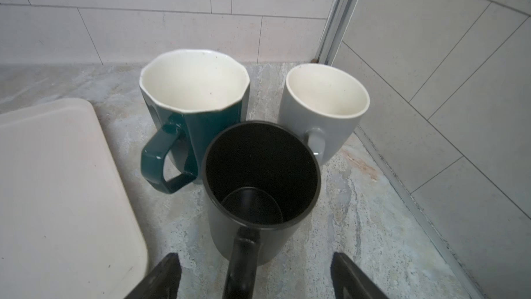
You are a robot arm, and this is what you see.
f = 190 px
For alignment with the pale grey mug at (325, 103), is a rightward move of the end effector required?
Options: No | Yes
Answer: Yes
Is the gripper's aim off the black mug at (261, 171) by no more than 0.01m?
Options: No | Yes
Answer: No
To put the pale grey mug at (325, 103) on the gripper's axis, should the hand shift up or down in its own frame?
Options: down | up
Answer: up
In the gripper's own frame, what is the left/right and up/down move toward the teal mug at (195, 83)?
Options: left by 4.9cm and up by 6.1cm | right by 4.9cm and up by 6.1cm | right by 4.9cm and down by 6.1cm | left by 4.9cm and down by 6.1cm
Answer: left by 4.9cm and up by 6.1cm
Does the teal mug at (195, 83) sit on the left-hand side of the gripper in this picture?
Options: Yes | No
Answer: Yes
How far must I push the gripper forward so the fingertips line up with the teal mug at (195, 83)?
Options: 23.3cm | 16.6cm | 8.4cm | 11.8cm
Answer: 11.8cm
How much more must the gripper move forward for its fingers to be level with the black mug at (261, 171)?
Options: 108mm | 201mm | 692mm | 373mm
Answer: 108mm
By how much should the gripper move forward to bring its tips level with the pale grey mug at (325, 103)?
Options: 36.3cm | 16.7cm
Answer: 16.7cm
